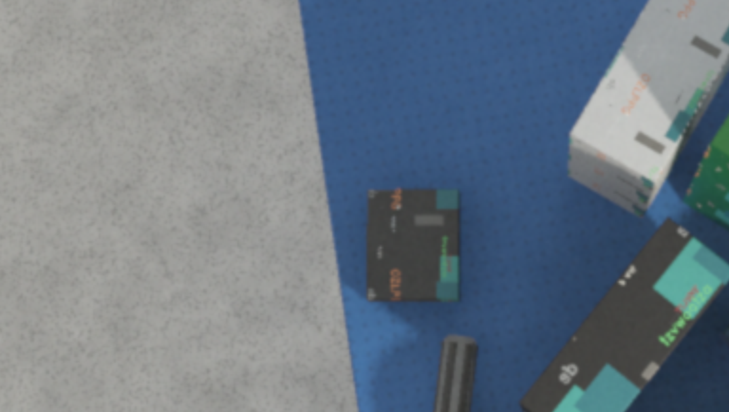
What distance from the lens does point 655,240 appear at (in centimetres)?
133.2

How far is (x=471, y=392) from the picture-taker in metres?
1.517

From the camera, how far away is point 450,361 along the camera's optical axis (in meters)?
1.510

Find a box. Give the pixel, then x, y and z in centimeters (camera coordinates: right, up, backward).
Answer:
(663, 76), at (19.4, 8.4, -135.3)

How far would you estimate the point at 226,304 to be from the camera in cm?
233.9
